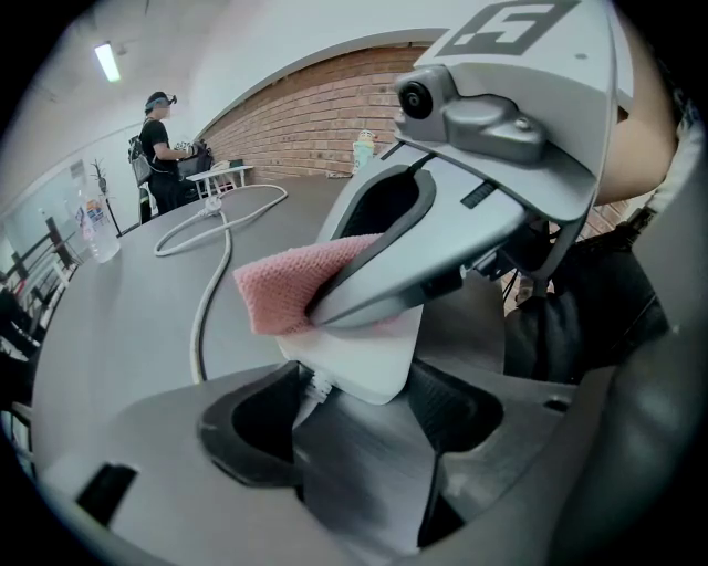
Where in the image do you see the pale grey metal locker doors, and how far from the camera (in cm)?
Not in view

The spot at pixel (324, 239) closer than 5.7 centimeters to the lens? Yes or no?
No

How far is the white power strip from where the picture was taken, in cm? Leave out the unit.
7.6

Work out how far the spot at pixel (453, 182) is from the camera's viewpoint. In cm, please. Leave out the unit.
6.9

